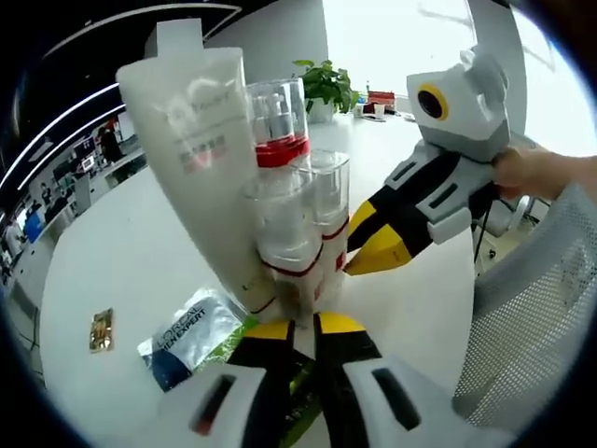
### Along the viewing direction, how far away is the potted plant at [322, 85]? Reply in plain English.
About 686 mm.

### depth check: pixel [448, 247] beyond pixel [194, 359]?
yes

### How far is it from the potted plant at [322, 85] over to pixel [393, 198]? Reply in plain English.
I get 786 mm.

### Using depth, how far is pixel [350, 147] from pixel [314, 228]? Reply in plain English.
Around 476 mm.

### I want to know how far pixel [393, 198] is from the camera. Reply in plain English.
I'd say 141 mm.

